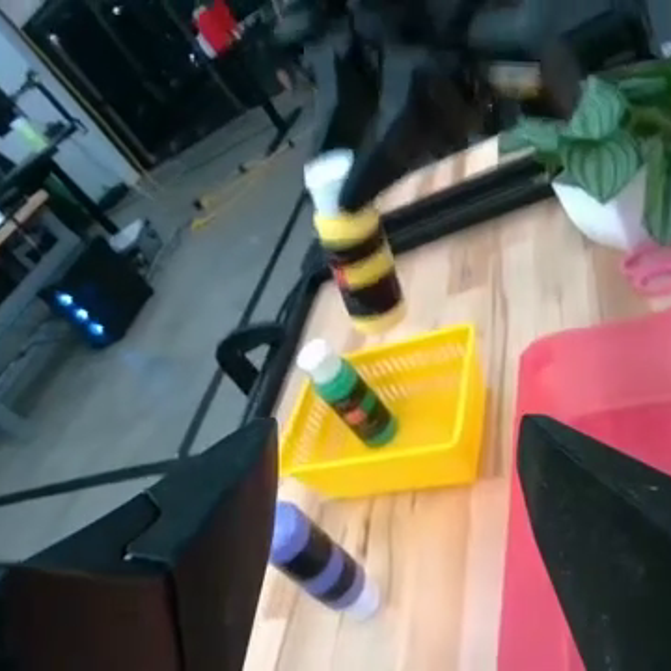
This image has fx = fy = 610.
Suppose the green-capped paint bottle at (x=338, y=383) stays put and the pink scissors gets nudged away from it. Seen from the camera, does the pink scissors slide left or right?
Right.
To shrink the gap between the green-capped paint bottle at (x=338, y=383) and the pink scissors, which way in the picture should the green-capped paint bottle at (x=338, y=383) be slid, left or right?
Right.
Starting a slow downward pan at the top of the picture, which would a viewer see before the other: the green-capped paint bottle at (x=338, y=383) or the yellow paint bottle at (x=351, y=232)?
The yellow paint bottle.
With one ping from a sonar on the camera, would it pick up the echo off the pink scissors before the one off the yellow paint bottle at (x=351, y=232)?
No.
